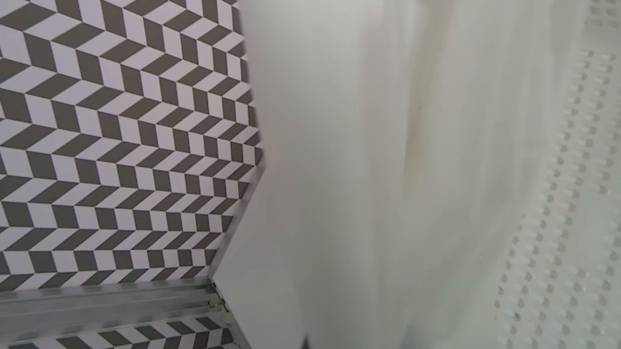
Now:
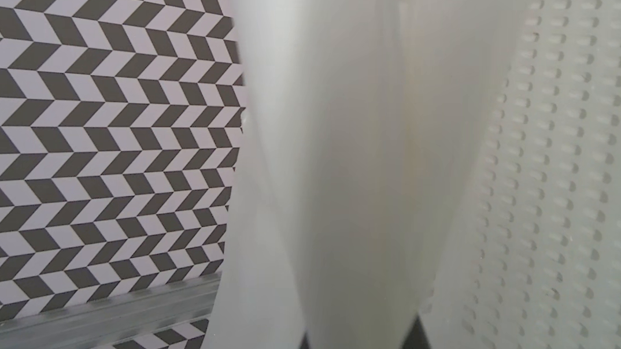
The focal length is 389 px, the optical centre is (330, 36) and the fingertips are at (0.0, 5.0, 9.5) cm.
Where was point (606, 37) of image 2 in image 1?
[577, 136]
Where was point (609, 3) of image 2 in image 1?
[581, 113]
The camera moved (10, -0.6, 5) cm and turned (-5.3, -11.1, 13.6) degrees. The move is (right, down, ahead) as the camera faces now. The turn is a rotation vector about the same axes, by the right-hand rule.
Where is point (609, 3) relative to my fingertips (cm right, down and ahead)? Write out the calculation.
In image 1: (581, 113)
Lens distortion: small
With the camera's turn undone = (581, 113) rotated by (5.3, 11.1, -13.6) degrees = (711, 6)
Shift in x = 711 − 609 = 102 px
Pixels from centre = 711 − 330 = 381 px
Depth = (focal length × move right − pixels from centre × move ahead) / shift = (389 × 10 − 381 × 5) / 102 = (3890 − 1905) / 102 = 1985 / 102 = 19.5 cm
Right of the camera = (x − centre x) × depth / focal length = (609 − 330) × 19.5 / 389 = 14.0 cm
Down from the camera = (y − centre y) × depth / focal length = (3 − 36) × 19.5 / 389 = -1.7 cm
From the fingertips = (right, down, depth) − fingertips = (14.0, -1.7, 19.5) − (0.0, 5.0, 9.5) = (14.0, -6.7, 10.0) cm
Between the fingers? no
